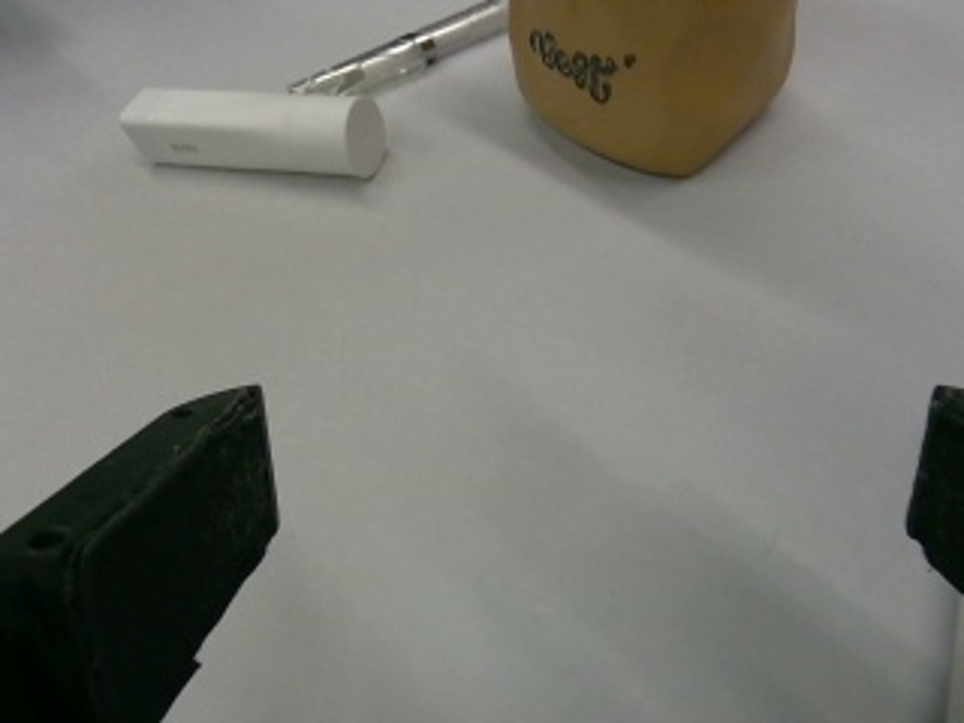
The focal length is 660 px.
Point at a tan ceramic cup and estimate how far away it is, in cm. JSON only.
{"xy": [652, 76], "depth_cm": 16.6}
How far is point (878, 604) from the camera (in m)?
0.126
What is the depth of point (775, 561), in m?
0.133
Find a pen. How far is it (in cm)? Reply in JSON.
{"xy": [405, 55], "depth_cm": 23.7}
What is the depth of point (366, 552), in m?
0.145
